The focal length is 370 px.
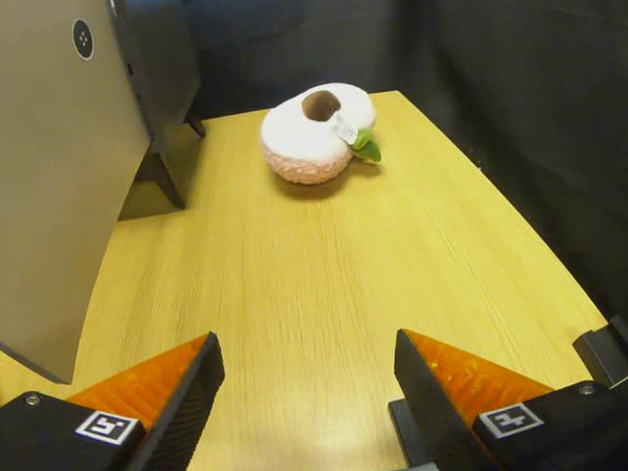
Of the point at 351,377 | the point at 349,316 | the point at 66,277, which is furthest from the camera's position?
the point at 349,316

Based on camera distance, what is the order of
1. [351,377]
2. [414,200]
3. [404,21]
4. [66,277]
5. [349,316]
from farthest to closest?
[404,21]
[414,200]
[349,316]
[351,377]
[66,277]

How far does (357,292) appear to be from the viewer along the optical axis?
34.4 centimetres

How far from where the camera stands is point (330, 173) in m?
0.454

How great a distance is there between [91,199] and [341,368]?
25.5cm

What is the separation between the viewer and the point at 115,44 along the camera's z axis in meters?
0.277

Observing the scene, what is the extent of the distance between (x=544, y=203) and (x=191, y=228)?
70.0cm

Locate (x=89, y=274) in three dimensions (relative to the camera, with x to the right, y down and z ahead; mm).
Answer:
(-158, 39, 216)

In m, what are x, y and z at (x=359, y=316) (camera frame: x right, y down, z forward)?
(0.042, 0.086, 0.324)

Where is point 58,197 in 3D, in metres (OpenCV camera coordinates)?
(-0.169, -0.021, 0.190)

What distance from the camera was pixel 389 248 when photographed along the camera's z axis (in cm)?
38.1

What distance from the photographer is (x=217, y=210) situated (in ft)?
1.530

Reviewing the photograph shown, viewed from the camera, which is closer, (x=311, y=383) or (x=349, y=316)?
(x=311, y=383)

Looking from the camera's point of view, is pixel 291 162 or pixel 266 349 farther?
pixel 291 162

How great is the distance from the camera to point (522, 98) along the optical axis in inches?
23.70

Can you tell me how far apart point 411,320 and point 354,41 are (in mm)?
734

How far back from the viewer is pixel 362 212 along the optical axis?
42.8 centimetres

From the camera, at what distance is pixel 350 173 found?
49.1cm

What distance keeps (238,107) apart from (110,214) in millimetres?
607

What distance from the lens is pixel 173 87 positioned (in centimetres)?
42.9

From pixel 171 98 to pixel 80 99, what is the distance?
0.215 metres

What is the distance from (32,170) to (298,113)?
343mm
